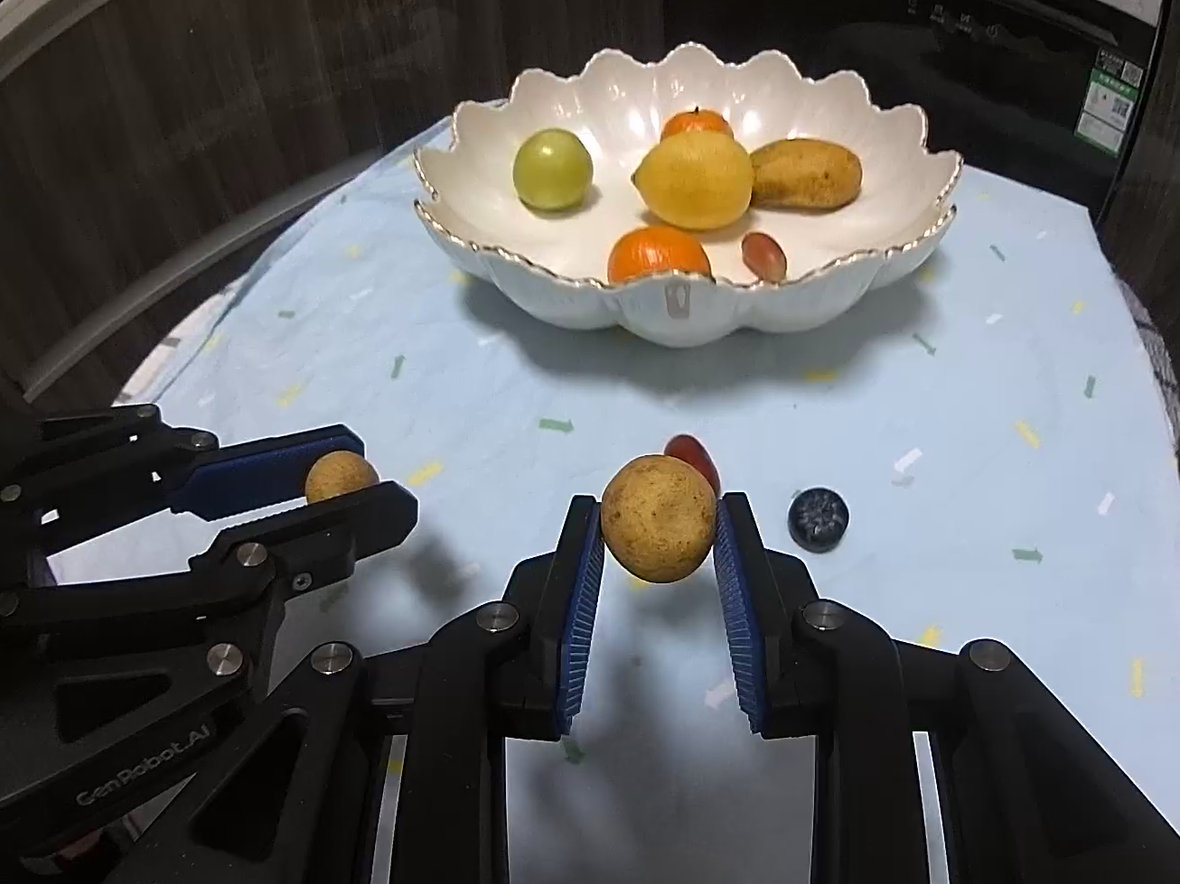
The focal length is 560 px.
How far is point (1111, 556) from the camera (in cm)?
15.5
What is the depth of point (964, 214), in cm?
32.7
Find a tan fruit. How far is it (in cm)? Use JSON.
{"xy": [340, 477], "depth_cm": 12.3}
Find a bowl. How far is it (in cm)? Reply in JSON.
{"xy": [686, 308], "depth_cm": 18.9}
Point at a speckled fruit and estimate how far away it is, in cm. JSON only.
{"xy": [659, 517], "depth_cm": 10.8}
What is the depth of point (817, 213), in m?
0.311
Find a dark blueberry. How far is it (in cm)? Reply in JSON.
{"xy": [819, 517], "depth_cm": 17.7}
